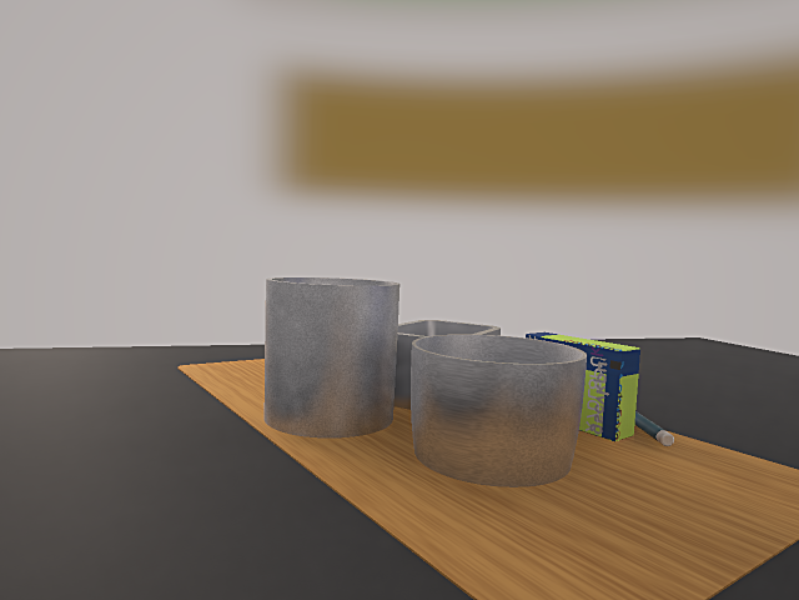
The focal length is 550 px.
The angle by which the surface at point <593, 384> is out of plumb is 0 deg.
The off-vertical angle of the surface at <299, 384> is 1 deg.
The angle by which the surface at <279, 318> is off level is 90 deg.
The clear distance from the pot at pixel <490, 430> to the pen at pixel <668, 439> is 0.08 m.
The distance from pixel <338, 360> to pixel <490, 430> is 0.12 m.
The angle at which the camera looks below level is 5 deg.
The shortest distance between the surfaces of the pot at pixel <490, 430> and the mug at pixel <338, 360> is 0.03 m.
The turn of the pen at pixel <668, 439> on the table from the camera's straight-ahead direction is 0 deg.
